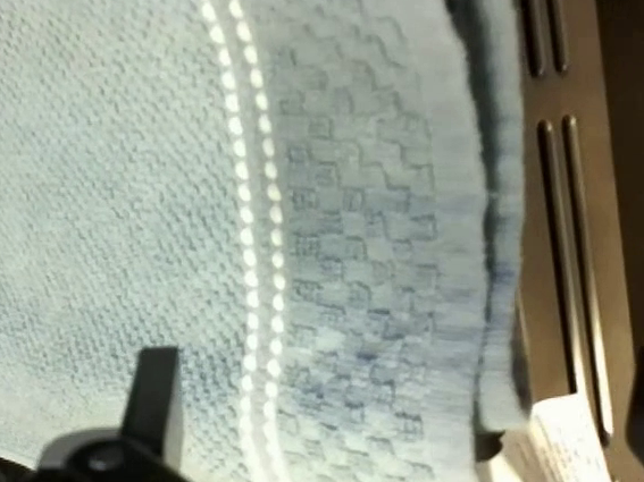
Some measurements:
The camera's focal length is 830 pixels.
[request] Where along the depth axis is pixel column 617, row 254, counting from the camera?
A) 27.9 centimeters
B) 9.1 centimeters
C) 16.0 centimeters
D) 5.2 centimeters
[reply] A
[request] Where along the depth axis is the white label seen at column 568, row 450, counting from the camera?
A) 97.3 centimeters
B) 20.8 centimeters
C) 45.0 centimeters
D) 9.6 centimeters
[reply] B
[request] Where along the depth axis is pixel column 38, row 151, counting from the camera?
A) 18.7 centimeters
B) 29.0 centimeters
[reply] B
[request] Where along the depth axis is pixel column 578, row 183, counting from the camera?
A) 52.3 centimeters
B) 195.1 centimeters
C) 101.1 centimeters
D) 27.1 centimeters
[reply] D
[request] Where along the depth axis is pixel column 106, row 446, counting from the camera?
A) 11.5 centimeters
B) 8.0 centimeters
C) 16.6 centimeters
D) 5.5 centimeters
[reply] A
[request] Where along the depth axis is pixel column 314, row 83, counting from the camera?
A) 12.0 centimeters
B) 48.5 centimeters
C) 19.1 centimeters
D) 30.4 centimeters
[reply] C
